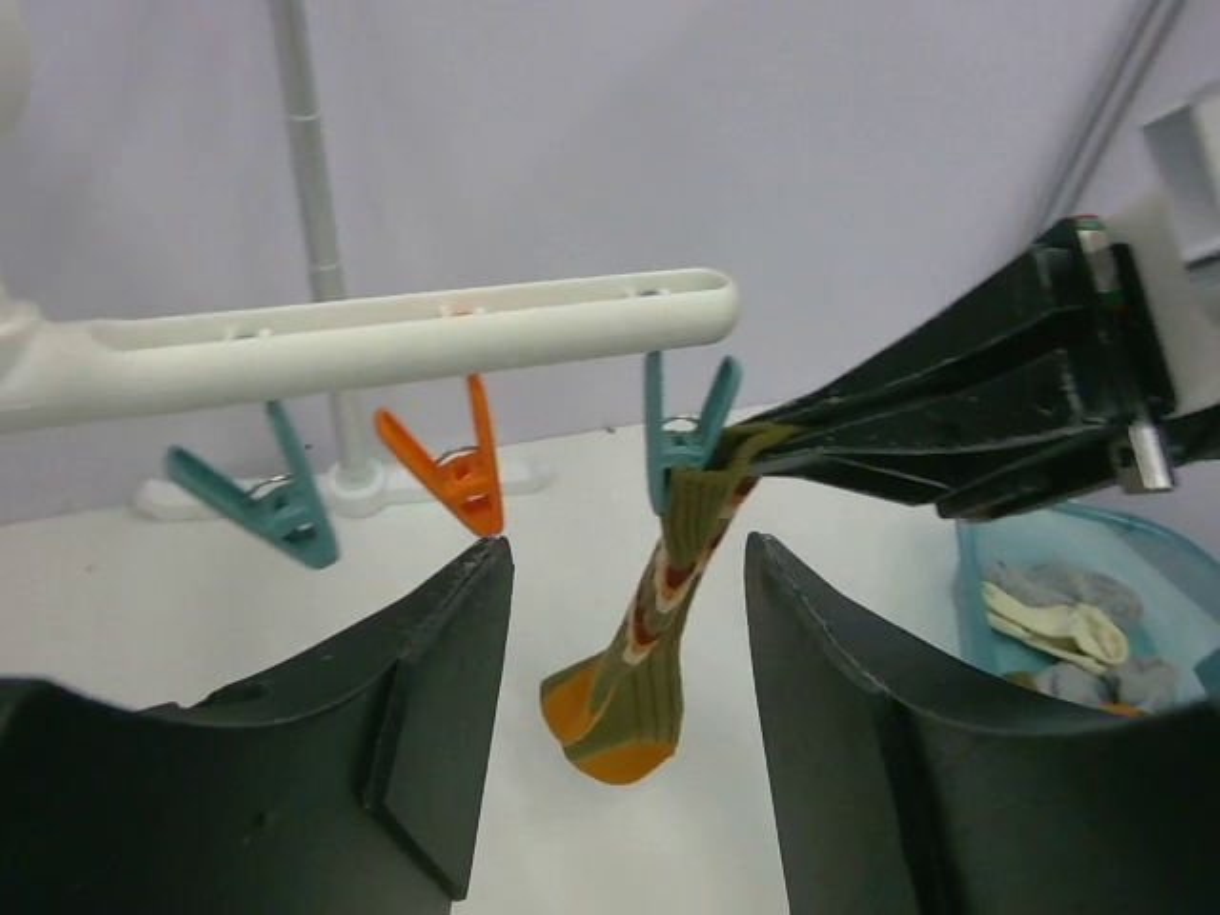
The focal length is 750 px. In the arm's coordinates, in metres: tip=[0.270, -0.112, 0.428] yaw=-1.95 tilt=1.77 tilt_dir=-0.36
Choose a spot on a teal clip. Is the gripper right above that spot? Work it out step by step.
Teal clip: at (671, 448)
Where the gripper would land: below the picture
Offset right in the picture ≈ 0.018 m
Offset up in the picture ≈ 0.079 m
Picture right, in the arm's axes = (cos(yaw), sin(yaw)) = (cos(-1.95), sin(-1.95)) = (-0.370, -0.929)
Picture up, in the arm's axes = (-sin(yaw), cos(yaw)) = (0.929, -0.370)
Move = offset right × picture right + offset up × picture up = 0.018 × (-0.370, -0.929) + 0.079 × (0.929, -0.370) = (0.067, -0.046) m
Target = tip + move = (0.270, -0.112) + (0.067, -0.046) = (0.337, -0.158) m
Distance to move = √(0.067² + (-0.046)²) = 0.081 m
Lined up (within 0.02 m)? 0.081 ≥ 0.02, so no
